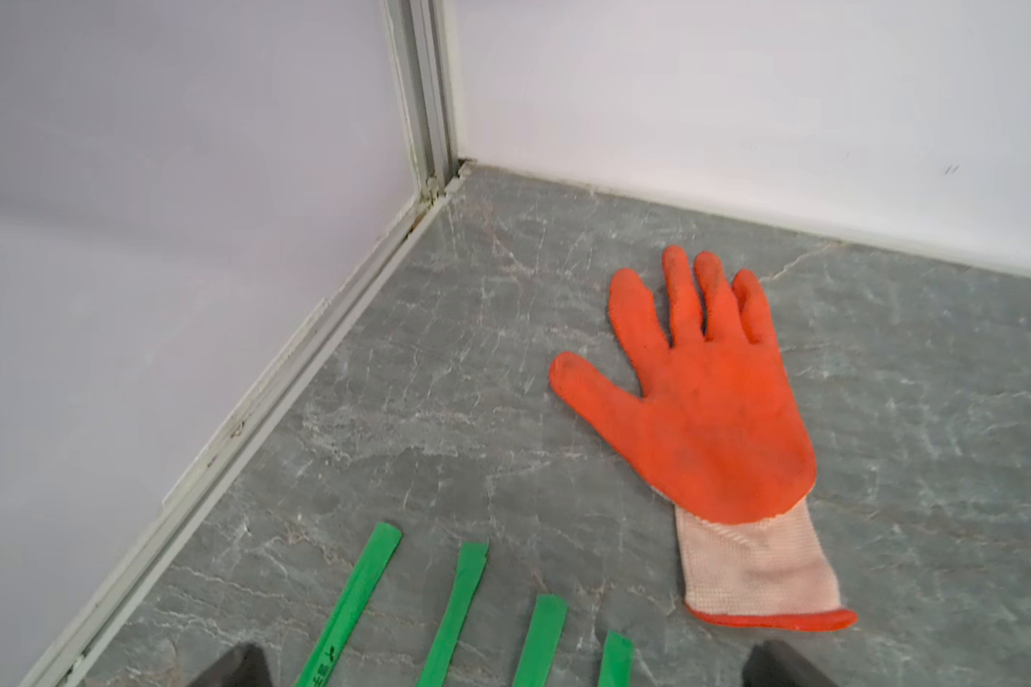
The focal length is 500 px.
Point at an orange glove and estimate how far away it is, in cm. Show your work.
Position in the image: (714, 439)
Edges: (638, 276), (746, 626)
Apparent size = sqrt((746 - 638)^2 + (626 - 276)^2) = 366 px
Actual size: about 20.3 cm
Distance from the camera = focal length * actual size / apparent size = 500 * 20.3 / 366 = 27.7 cm
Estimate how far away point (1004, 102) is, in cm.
30.5
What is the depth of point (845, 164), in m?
0.36
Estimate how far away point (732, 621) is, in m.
0.21
